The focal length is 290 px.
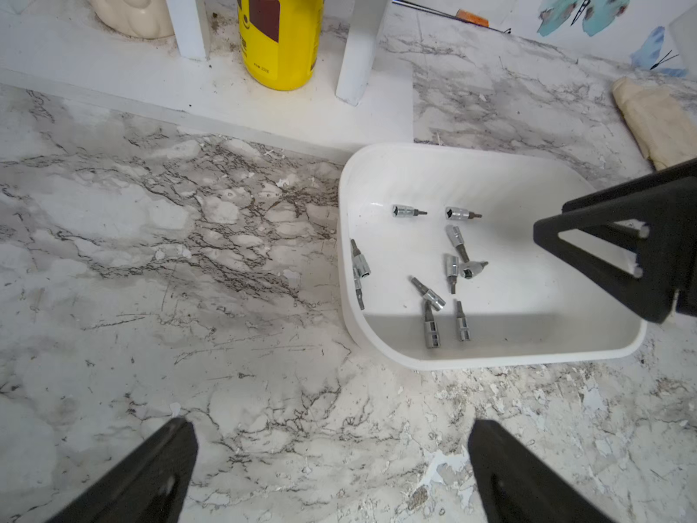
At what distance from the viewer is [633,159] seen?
0.430m

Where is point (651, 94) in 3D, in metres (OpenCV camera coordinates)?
(0.449, -0.233, 0.470)

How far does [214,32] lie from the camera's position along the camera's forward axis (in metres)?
0.297

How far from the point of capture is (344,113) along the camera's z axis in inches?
11.98

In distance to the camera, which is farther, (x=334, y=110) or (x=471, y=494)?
(x=334, y=110)

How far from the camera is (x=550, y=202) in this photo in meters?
0.287

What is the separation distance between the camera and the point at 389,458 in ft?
0.709

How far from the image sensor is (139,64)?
0.852 feet

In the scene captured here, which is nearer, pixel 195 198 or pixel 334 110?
pixel 195 198

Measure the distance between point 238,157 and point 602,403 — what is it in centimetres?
39.6

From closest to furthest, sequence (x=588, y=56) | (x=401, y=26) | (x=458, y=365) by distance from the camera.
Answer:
(x=458, y=365) < (x=401, y=26) < (x=588, y=56)

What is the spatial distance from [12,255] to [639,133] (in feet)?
2.315

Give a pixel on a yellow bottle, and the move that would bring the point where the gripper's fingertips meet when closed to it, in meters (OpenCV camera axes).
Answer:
(279, 40), offset (-0.052, -0.225, 0.150)

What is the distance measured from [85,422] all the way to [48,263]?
11.0 centimetres

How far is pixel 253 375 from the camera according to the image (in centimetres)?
21.1

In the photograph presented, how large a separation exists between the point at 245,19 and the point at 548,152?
0.374m

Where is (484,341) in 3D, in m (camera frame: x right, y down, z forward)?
(0.120, 0.067, 0.268)

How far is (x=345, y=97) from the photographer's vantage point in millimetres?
305
